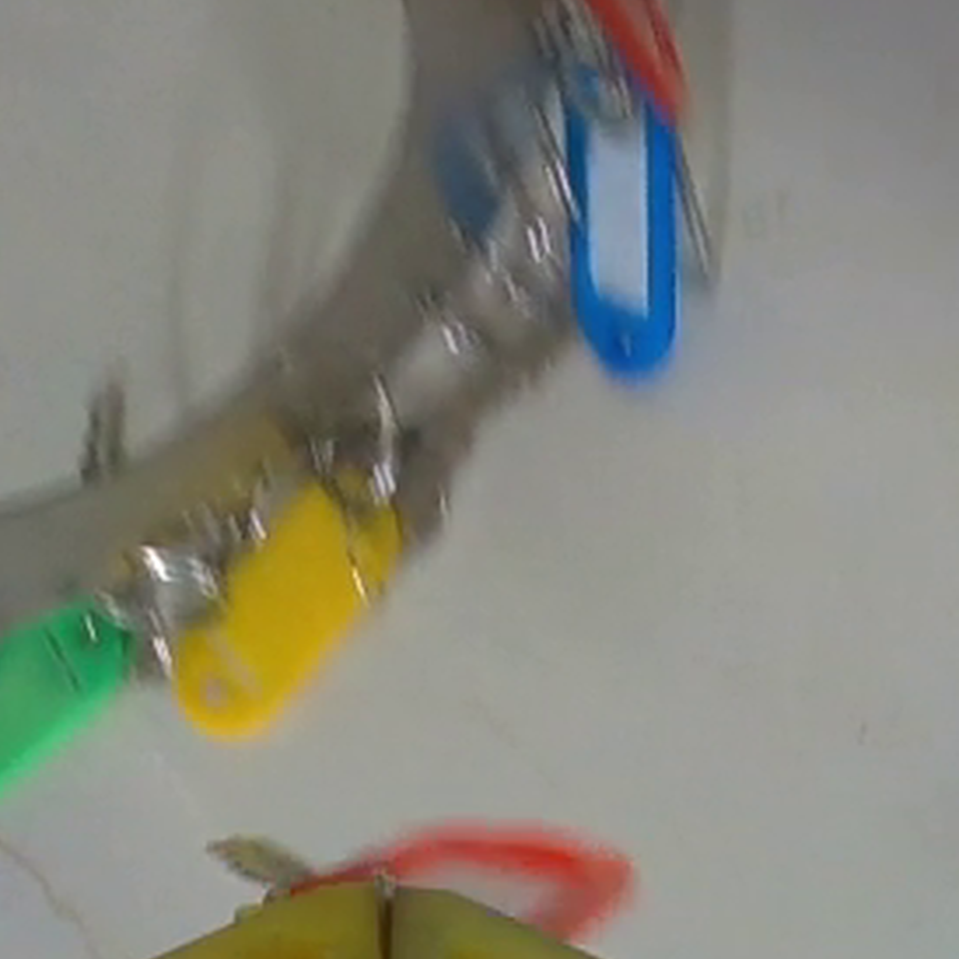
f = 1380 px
Is it wrong to say that the green tag at (50,677) sits left of the yellow-tagged key at (323,565) from the camera's point of view? no
Of two statements, 'the green tag at (50,677) is left of the centre' and 'the green tag at (50,677) is right of the centre', which is true, the second or the first? the first
